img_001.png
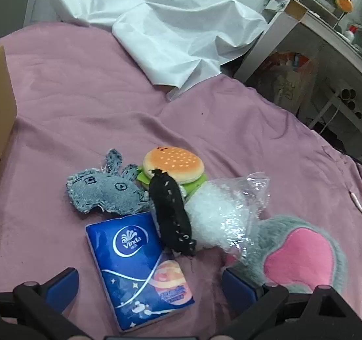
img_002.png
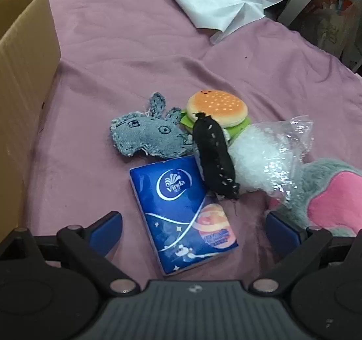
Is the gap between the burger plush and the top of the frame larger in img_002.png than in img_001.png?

no

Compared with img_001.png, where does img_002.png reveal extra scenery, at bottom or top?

bottom

